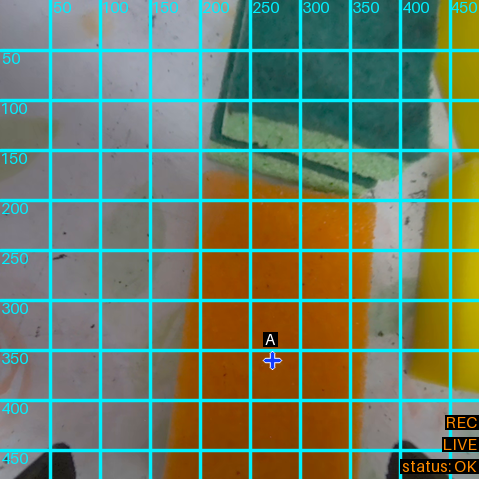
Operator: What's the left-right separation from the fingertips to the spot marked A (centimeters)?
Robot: 1.5 cm to the right
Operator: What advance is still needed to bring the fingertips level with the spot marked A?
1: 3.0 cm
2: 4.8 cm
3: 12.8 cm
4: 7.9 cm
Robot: 1
